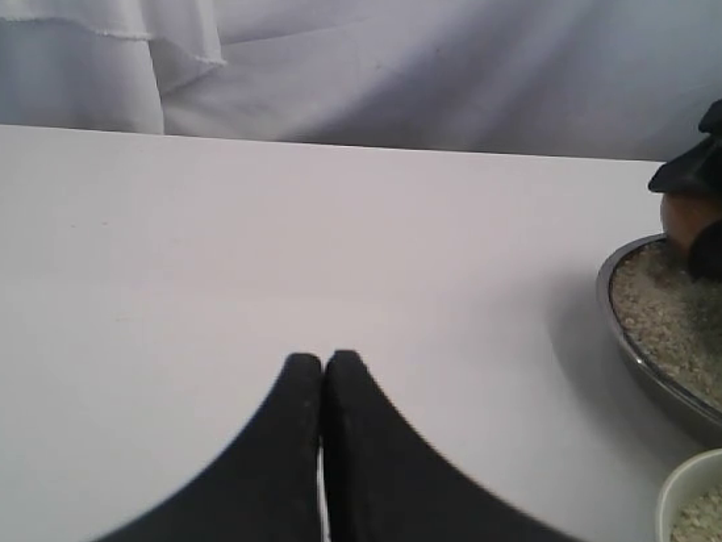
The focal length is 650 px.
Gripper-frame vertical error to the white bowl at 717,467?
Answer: down: 10.5 cm
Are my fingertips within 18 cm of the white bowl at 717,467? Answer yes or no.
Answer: no
